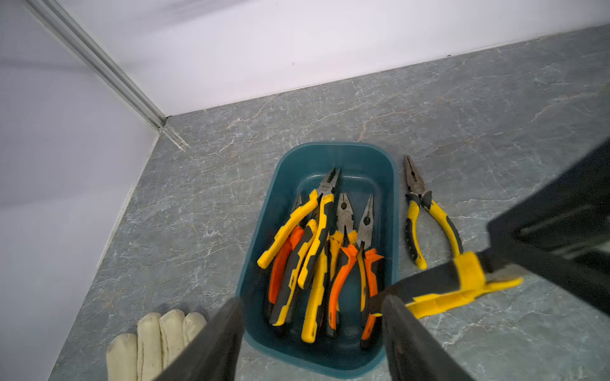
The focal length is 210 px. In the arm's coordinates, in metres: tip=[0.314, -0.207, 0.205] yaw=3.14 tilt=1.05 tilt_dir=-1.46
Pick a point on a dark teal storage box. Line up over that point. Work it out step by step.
Dark teal storage box: pixel (335, 357)
Where the gripper would land: (337, 324)
Gap right in the picture ≈ -0.004 m
Gap up in the picture ≈ -0.027 m
Picture right, in the arm's axes = (cos(yaw), sin(yaw)) = (cos(3.14), sin(3.14)) = (-1.000, 0.002)
Picture up, in the arm's axes = (-sin(yaw), cos(yaw)) = (-0.002, -1.000)
Move = gap right × picture right + gap up × picture up = -0.004 × (-1.000, 0.002) + (-0.027) × (-0.002, -1.000) = (0.004, 0.027) m
Goal = tip + move = (0.314, -0.207) + (0.004, 0.027) = (0.318, -0.180) m
Distance to move = √(0.004² + 0.027²) = 0.027 m
Already lined up (within 0.02 m)? 0.027 ≥ 0.02, so no
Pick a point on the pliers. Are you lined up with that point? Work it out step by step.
Pliers: pixel (418, 195)
Where the gripper would land: (337, 324)
Gap right in the picture ≈ 0.123 m
Gap up in the picture ≈ 0.145 m
Picture right, in the arm's axes = (cos(yaw), sin(yaw)) = (cos(3.14), sin(3.14)) = (-1.000, 0.002)
Picture up, in the arm's axes = (-sin(yaw), cos(yaw)) = (-0.002, -1.000)
Move = gap right × picture right + gap up × picture up = 0.123 × (-1.000, 0.002) + 0.145 × (-0.002, -1.000) = (-0.123, -0.145) m
Goal = tip + move = (0.314, -0.207) + (-0.123, -0.145) = (0.191, -0.352) m
Distance to move = √((-0.123)² + (-0.145)²) = 0.190 m
Lined up (within 0.02 m)? 0.190 ≥ 0.02, so no
